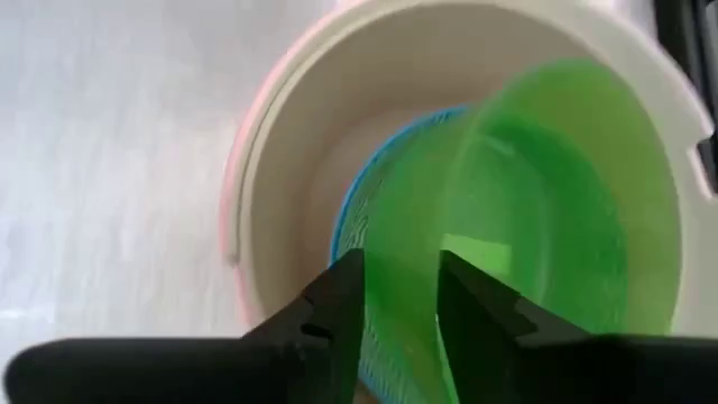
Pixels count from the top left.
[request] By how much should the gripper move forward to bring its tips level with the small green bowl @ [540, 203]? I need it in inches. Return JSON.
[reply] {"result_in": 1.6}
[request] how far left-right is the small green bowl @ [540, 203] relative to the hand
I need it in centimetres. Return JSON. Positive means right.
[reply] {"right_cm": 6.2}
